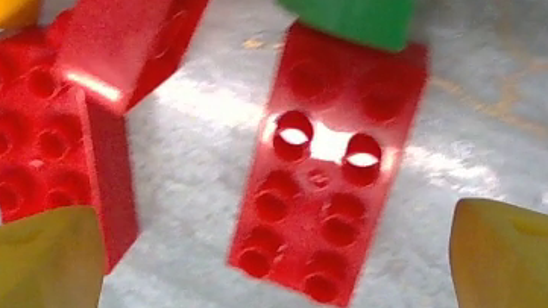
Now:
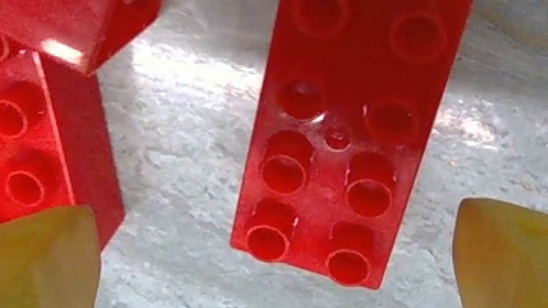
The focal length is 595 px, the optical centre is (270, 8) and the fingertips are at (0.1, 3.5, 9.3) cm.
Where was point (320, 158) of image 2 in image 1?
[302, 195]
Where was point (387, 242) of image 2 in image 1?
[355, 269]
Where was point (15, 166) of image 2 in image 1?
[54, 184]
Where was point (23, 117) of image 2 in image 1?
[65, 144]
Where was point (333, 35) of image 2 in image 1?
[317, 97]
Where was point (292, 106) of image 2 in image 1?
[282, 151]
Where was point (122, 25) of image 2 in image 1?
[151, 74]
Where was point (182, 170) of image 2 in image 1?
[191, 198]
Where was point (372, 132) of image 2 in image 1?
[345, 177]
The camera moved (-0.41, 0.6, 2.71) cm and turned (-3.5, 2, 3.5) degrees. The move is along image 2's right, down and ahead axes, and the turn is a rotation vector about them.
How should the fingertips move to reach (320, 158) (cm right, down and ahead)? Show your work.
Match in image 1: (302, 195)
Lens distortion: small
Without the rotation = (302, 195) rotated by (3.5, -2, -3.5) degrees = (291, 154)
Shift in x = 291 - 320 = -29 px
Pixels from centre = 291 - 270 = 21 px
Depth = (focal length · move right - pixels from centre · move ahead) / shift = (595 · (-0.41) - 21 · 2.71) / (-29) = (-243.95 - 56.91) / (-29) = -300.86 / (-29) = 10.4 cm
Right of the camera = (x - centre x) · depth / focal length = (320 - 270) · 10.4 / 595 = 0.9 cm
Down from the camera = (y - centre y) · depth / focal length = (158 - 8) · 10.4 / 595 = 2.6 cm
From the fingertips = (right, down, depth) - fingertips = (0.9, 2.6, 10.4) - (0.1, 3.5, 9.3) = (0.8, -0.9, 1.1) cm
Would closing now pinch that exact spot? maybe
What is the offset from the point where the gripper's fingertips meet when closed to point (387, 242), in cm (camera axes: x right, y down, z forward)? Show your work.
Match in image 1: (355, 269)
Lens distortion: small
Without the rotation = (355, 269) rotated by (3.5, -2, -3.5) degrees = (346, 221)
Shift in x = 346 - 387 = -41 px
Pixels from centre = 346 - 270 = 76 px
Depth = (focal length · move right - pixels from centre · move ahead) / shift = (595 · (-0.41) - 76 · 2.71) / (-41) = (-243.95 - 205.96) / (-41) = -449.91 / (-41) = 11.0 cm
Right of the camera = (x - centre x) · depth / focal length = (387 - 270) · 11.0 / 595 = 2.2 cm
Down from the camera = (y - centre y) · depth / focal length = (242 - 8) · 11.0 / 595 = 4.3 cm
From the fingertips = (right, down, depth) - fingertips = (2.2, 4.3, 11.0) - (0.1, 3.5, 9.3) = (2.1, 0.8, 1.7) cm
Would closing now pinch that exact spot? maybe
